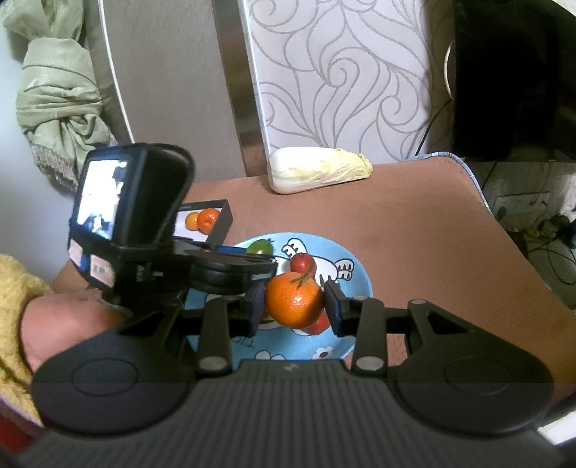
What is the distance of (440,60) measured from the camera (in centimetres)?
49.6

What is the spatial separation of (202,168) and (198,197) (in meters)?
0.11

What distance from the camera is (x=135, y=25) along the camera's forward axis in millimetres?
403

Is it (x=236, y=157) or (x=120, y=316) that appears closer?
(x=120, y=316)

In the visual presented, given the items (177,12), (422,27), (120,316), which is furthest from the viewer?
(422,27)

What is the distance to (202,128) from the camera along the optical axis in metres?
0.56

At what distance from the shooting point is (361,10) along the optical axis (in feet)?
1.46

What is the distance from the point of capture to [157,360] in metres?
0.05

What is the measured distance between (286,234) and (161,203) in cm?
24.0

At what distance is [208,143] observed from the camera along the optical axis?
585 millimetres

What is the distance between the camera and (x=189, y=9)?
399 millimetres

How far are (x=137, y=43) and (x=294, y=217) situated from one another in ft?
1.75

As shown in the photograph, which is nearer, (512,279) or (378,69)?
(512,279)

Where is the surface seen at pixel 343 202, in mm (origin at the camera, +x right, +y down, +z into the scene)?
(90, -33, 455)

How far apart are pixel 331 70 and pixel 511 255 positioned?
1.700 ft

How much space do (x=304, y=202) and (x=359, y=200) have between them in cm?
9.6

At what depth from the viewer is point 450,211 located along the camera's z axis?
0.40 meters

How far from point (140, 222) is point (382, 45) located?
62.3cm

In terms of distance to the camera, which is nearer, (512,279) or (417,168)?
(512,279)

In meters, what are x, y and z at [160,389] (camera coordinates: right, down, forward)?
(-0.028, 0.036, 0.043)

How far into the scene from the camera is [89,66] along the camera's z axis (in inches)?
16.40

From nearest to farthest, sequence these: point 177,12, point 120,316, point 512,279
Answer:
point 120,316
point 512,279
point 177,12

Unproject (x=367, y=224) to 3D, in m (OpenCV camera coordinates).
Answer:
(0.116, 0.004, 0.397)
